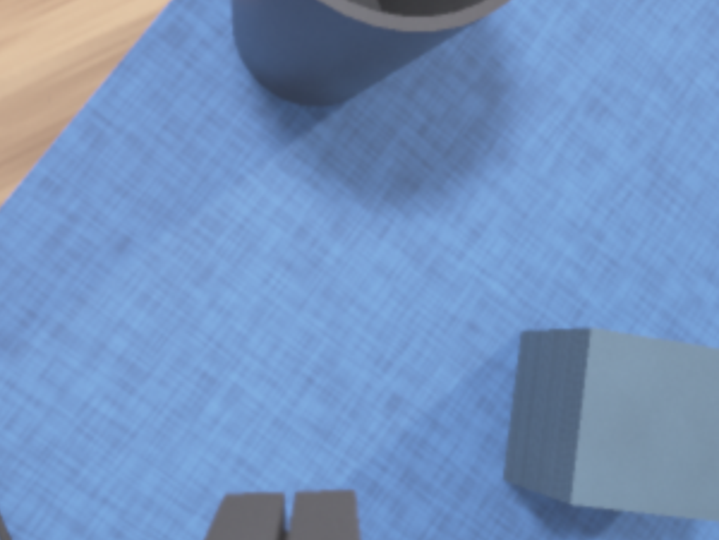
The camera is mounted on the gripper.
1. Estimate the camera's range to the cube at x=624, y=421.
260 mm
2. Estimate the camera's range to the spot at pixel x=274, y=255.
290 mm
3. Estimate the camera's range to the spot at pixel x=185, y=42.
289 mm
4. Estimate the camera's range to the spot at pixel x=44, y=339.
273 mm
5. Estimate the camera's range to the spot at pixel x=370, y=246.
298 mm
